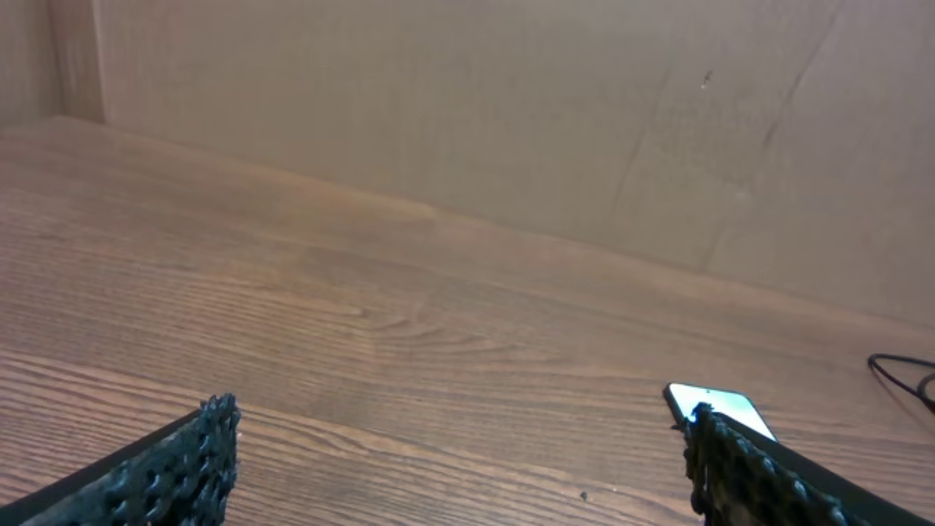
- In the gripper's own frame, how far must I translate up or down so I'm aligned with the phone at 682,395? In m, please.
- It's 0.200 m down in the gripper's frame.
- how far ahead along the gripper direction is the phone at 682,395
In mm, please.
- About 236 mm.
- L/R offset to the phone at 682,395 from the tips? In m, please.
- Close to 0.179 m to the right.
